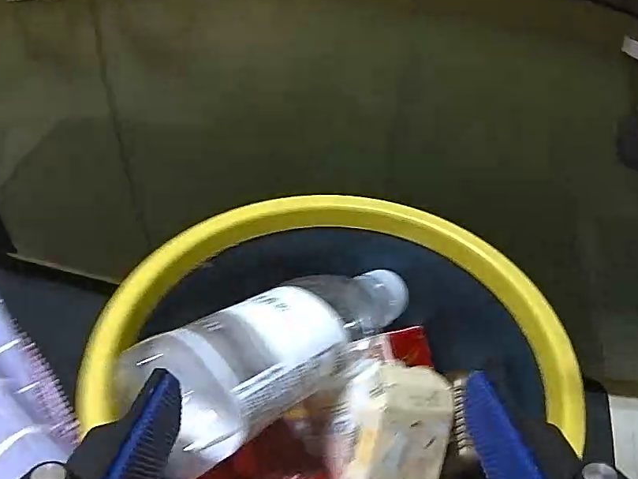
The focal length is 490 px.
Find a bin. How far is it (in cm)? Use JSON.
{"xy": [485, 316], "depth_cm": 26.0}
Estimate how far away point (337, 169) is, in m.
0.638
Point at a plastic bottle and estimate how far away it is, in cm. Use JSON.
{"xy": [262, 355], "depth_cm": 19.3}
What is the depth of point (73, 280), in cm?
106.8
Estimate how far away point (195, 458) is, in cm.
17.0
